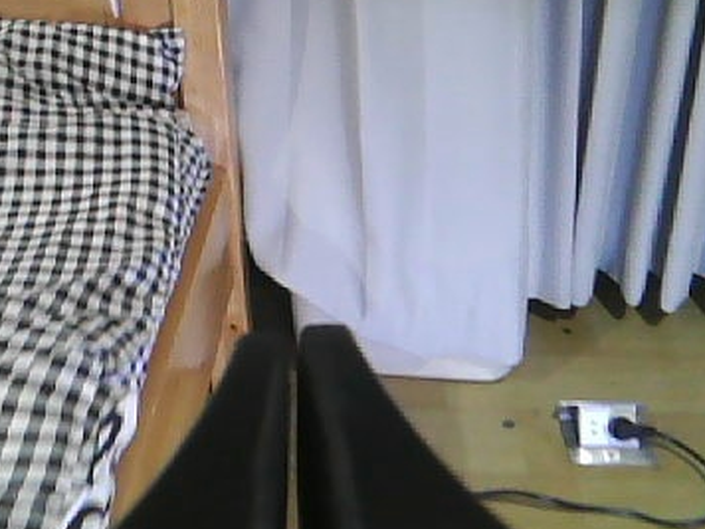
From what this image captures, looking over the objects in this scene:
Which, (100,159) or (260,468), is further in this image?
(100,159)

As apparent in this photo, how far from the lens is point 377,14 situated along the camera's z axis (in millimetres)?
1231

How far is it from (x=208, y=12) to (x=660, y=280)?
2.905 ft

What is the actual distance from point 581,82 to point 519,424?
0.506m

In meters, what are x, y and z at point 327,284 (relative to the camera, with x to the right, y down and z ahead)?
(-0.034, 0.028, 1.388)

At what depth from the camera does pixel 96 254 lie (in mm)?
911

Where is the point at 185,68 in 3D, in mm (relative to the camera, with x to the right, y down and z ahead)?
(-210, -246, 1213)

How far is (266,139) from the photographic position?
1346 mm

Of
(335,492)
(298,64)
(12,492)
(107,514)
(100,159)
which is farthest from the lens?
(298,64)

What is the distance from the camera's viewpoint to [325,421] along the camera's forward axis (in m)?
0.097

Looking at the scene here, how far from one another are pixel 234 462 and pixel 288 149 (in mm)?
1278

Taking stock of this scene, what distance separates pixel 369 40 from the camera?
1.239 m

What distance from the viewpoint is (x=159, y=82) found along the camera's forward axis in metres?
1.185

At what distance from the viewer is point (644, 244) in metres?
1.581

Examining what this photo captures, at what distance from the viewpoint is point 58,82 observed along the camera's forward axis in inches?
45.35

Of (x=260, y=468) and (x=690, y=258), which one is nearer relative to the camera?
(x=260, y=468)

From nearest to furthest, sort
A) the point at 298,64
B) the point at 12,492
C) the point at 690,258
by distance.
the point at 12,492 < the point at 298,64 < the point at 690,258

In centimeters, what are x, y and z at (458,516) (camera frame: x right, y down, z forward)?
(0.8, 2.0, 8.2)

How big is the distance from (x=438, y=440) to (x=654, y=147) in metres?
0.535

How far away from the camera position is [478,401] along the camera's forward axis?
5.000ft

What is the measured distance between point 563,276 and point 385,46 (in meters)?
0.537

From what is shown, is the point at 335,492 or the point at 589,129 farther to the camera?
the point at 589,129

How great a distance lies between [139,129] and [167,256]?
0.179m
